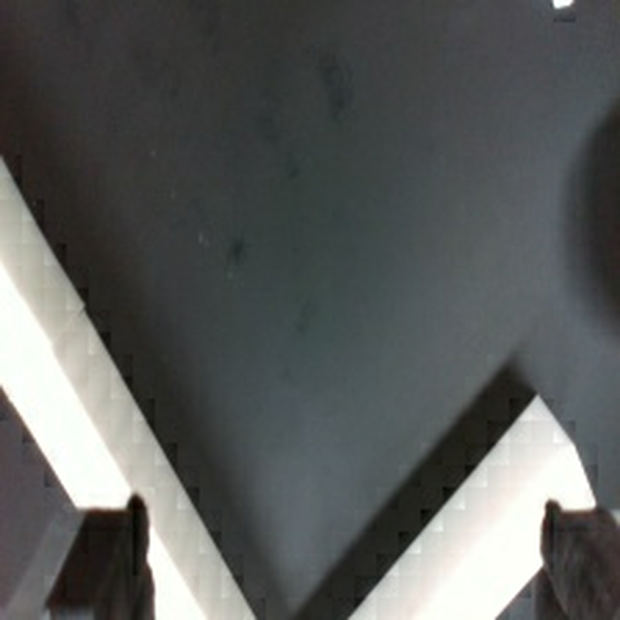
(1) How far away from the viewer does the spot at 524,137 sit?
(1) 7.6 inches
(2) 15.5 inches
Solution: (1)
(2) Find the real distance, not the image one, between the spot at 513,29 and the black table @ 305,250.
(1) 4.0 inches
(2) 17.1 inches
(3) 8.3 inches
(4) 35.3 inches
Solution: (1)
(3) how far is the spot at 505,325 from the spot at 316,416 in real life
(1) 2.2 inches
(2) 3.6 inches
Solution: (2)
